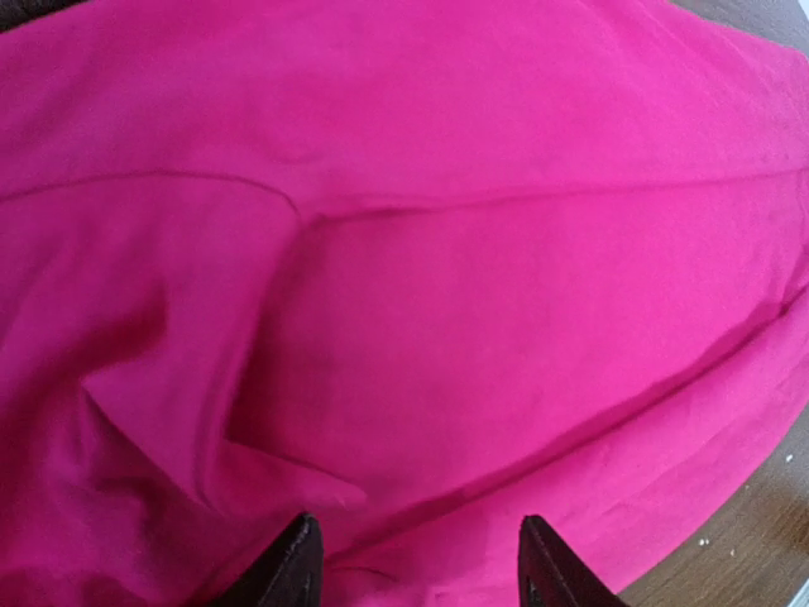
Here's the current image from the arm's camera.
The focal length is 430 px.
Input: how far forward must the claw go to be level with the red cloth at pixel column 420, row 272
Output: 4.9 cm
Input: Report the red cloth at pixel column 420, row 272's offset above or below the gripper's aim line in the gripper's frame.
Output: 4.9 cm up
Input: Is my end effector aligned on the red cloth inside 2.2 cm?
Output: no
